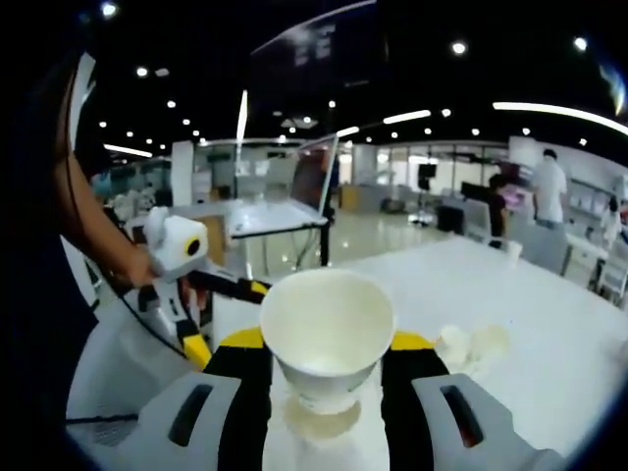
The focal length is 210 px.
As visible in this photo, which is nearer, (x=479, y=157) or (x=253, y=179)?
(x=479, y=157)

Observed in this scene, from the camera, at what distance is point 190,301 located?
0.240 m

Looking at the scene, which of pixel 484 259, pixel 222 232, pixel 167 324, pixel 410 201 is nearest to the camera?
pixel 167 324

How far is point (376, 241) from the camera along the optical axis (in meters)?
3.508

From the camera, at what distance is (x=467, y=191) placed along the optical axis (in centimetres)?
410.8

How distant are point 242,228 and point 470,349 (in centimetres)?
55.1

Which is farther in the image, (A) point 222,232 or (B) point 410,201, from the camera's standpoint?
(B) point 410,201

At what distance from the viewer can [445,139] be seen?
14.899 ft

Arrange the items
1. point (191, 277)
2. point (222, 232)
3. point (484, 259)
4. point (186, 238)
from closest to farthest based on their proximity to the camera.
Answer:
point (186, 238)
point (191, 277)
point (484, 259)
point (222, 232)

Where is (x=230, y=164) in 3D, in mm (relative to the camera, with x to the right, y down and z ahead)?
(-2896, -2302, 5657)

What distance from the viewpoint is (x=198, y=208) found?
1889mm

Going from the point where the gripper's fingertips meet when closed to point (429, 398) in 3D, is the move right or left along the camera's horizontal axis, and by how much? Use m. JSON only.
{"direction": "right", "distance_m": 0.024}

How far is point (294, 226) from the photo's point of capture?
0.548 m

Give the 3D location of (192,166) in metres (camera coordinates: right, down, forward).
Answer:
(-4.067, -2.253, 5.227)

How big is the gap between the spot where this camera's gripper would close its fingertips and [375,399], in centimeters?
20.1

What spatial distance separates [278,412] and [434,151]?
20.367ft

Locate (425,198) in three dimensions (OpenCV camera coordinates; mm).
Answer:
(2813, -1117, 5214)

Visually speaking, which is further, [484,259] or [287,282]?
[484,259]

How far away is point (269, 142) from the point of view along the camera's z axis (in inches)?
225.67

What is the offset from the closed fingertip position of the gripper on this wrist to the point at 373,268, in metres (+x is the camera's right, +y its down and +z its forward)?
(0.144, 0.037, 0.508)

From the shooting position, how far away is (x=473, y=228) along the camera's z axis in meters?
2.007

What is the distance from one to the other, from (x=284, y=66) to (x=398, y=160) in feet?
18.282

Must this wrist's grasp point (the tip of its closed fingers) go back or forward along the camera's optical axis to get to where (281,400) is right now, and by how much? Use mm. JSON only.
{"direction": "forward", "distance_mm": 88}

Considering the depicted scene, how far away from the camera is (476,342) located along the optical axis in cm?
21.0

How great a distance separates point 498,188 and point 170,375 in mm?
2818

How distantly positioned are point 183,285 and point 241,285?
84mm

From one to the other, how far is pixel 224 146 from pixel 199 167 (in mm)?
1012
